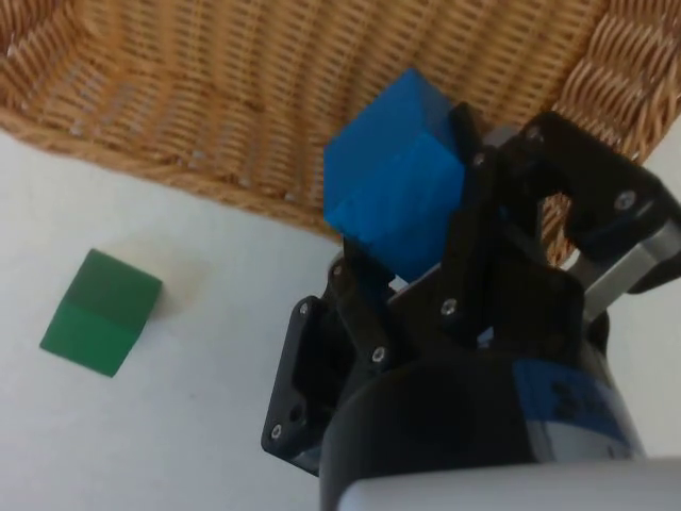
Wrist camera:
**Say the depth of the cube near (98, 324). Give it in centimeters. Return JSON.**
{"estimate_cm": 38.8}

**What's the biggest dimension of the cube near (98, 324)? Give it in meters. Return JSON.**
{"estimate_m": 0.068}

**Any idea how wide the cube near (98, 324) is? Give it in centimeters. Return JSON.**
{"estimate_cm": 4.8}

